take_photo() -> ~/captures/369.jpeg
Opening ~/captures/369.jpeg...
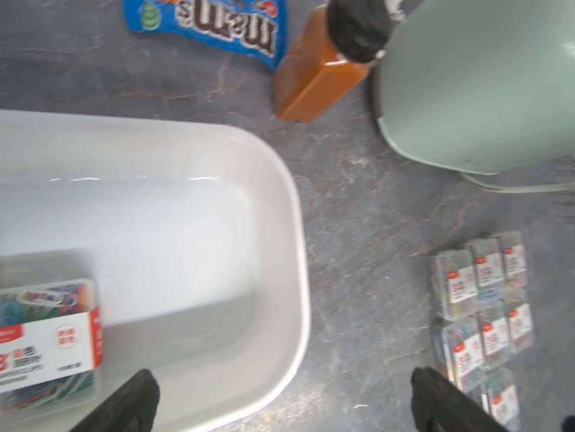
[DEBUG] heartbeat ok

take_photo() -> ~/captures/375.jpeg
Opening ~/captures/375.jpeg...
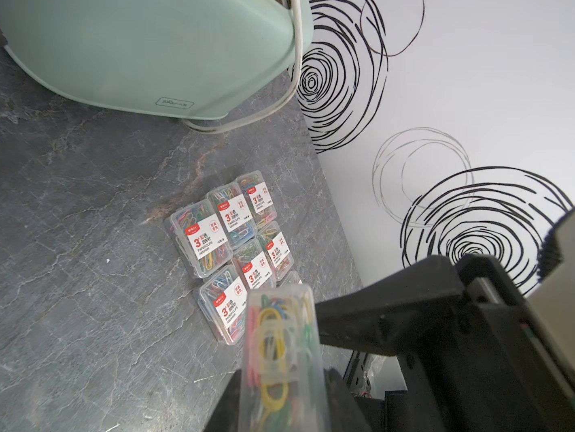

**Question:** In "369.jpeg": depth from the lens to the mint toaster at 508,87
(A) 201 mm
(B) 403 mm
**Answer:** A

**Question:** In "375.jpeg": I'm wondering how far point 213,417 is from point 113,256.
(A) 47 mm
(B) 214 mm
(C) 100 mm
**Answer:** B

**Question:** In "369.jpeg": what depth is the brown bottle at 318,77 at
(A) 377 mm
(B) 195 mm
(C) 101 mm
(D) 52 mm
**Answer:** B

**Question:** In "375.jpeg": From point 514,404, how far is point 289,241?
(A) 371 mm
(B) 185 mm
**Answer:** A

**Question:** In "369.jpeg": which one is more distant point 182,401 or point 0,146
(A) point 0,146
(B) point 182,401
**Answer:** B

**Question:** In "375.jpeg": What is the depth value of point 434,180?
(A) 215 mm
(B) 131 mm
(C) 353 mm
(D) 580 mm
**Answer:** D

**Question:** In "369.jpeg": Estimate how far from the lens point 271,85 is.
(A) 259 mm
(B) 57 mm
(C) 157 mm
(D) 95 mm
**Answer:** A

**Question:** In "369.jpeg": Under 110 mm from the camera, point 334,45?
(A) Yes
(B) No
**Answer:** B

